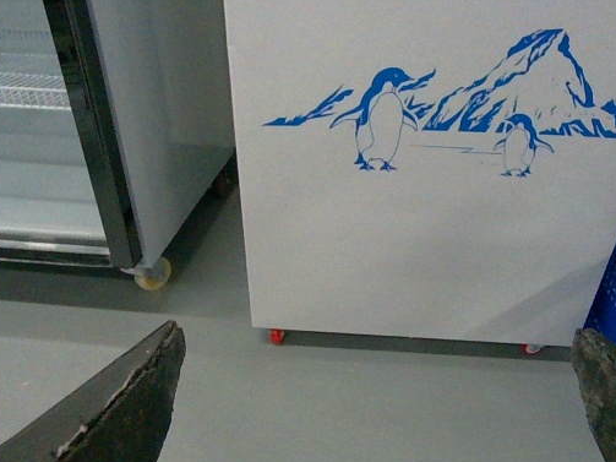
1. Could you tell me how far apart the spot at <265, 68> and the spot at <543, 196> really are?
377 mm.
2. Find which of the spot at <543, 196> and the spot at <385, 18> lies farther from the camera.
The spot at <543, 196>.
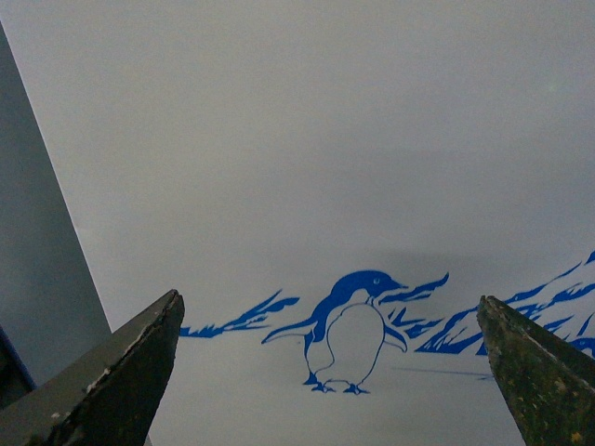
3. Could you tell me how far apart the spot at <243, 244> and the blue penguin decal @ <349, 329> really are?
98 mm.
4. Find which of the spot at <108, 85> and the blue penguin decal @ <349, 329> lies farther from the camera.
The blue penguin decal @ <349, 329>.
